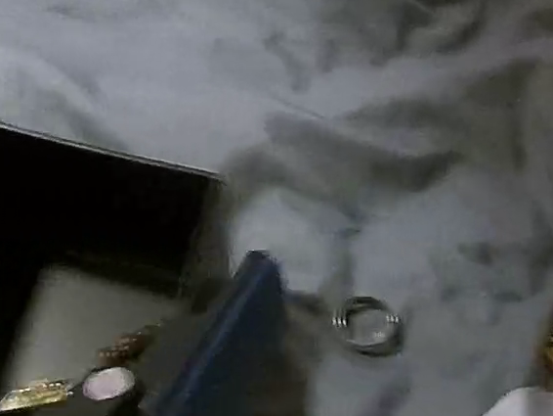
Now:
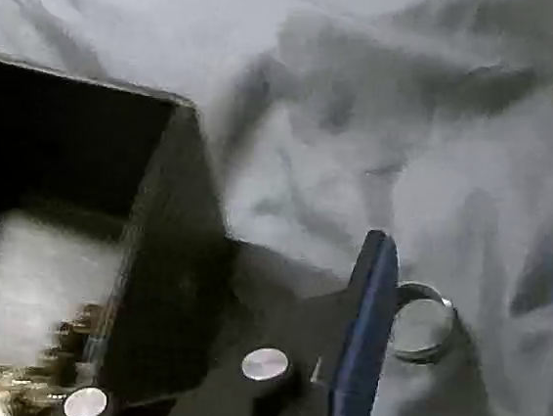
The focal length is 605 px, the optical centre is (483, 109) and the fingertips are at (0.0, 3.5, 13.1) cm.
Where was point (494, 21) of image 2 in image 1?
[424, 116]
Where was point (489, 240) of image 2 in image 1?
[420, 280]
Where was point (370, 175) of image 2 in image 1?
[335, 235]
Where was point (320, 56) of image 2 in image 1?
[299, 146]
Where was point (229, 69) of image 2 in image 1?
[228, 154]
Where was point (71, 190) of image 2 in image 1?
[108, 248]
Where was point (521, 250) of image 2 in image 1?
[444, 285]
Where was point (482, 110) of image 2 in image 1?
[416, 183]
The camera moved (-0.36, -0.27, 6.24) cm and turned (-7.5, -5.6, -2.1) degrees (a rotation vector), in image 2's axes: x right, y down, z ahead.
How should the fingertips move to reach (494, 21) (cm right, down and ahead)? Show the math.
Same point in image 1: (424, 116)
Lens distortion: too large to triangulate
Depth by eye ≈ 19.5 cm
Right of the camera = (x - centre x) · depth / focal length = (494 - 483) · 19.5 / 605 = 0.4 cm
Down from the camera = (y - centre y) · depth / focal length = (21 - 109) · 19.5 / 605 = -2.8 cm
Offset = (right, down, depth) - fingertips = (0.4, -2.8, 19.5) - (0.0, 3.5, 13.1) = (0.4, -6.3, 6.4) cm
Between the fingers? no
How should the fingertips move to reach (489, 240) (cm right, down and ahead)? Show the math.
Same point in image 1: (420, 280)
Lens distortion: too large to triangulate
Depth by eye ≈ 15.9 cm
Right of the camera = (x - centre x) · depth / focal length = (489 - 483) · 15.9 / 605 = 0.2 cm
Down from the camera = (y - centre y) · depth / focal length = (240 - 109) · 15.9 / 605 = 3.4 cm
Offset = (right, down, depth) - fingertips = (0.2, 3.4, 15.9) - (0.0, 3.5, 13.1) = (0.2, -0.1, 2.8) cm
Between the fingers? no
